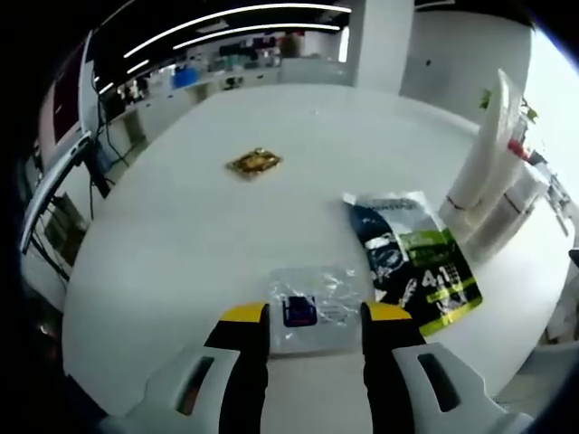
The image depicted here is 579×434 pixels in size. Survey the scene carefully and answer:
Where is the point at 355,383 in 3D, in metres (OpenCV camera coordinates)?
(0.032, 0.109, 0.093)

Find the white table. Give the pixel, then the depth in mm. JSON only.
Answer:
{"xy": [181, 235], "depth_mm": 168}

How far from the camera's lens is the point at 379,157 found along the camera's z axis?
0.28 m

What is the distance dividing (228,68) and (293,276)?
4640 mm

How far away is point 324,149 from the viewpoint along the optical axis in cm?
28.5

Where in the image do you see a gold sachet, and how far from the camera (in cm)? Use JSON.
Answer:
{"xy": [254, 163], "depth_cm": 25.1}

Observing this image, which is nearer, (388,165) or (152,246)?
(152,246)

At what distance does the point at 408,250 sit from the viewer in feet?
0.52

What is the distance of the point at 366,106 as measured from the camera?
1.684 ft

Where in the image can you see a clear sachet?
(308, 306)

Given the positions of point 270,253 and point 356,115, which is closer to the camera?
point 270,253

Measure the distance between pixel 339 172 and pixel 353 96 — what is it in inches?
22.71

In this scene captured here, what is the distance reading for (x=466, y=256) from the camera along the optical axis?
0.16 meters

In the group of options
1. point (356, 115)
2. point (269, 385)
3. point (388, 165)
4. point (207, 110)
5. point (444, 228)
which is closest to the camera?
point (269, 385)

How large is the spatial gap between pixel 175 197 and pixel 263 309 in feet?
0.66

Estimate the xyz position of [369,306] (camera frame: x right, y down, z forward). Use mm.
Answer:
(34, 46, 95)

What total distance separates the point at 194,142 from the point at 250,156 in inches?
6.63

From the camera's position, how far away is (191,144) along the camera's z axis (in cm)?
31.0

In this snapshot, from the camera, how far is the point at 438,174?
0.869 feet

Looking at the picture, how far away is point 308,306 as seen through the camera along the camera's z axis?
0.13 metres
